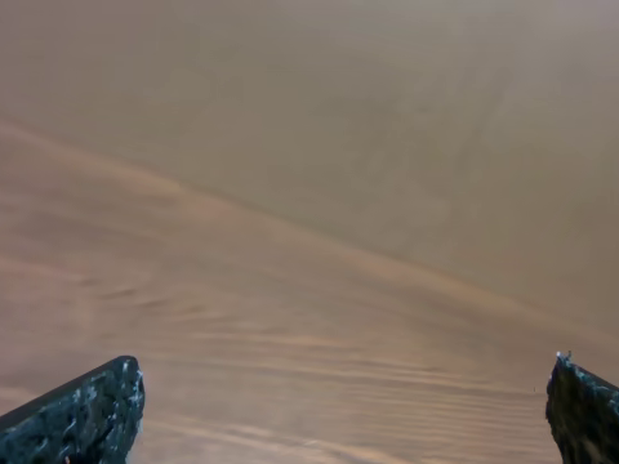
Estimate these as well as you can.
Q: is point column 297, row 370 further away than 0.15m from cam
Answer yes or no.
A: Yes.
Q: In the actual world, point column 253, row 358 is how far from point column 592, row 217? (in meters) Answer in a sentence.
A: Point column 253, row 358 and point column 592, row 217 are 0.645m apart.
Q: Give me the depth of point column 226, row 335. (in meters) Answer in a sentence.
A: From the lens, point column 226, row 335 is about 0.382m away.
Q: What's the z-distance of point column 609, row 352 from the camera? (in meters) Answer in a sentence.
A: From the viewpoint of this photo, point column 609, row 352 is 0.710m away.
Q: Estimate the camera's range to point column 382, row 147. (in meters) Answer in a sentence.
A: Point column 382, row 147 lies at roughly 0.611m from the camera.
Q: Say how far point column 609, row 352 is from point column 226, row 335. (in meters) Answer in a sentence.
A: The direct distance between point column 609, row 352 and point column 226, row 335 works out to 0.715m.
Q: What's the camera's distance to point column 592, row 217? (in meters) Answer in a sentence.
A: From the lens, point column 592, row 217 is about 0.687m away.
